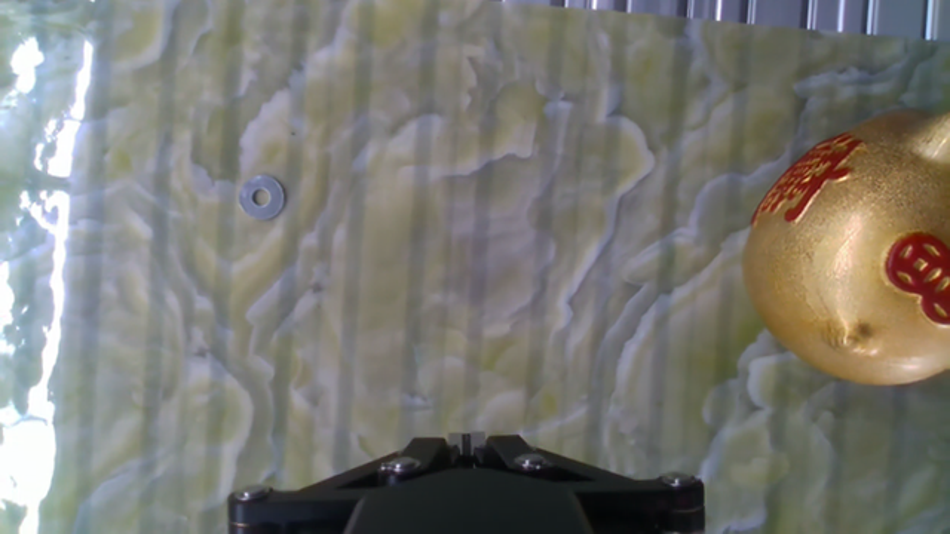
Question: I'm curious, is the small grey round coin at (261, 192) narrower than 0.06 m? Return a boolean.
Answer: true

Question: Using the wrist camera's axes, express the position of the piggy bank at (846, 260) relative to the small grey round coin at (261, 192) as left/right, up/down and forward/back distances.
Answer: 0.312 m to the right, 0.043 m down and 0.096 m back

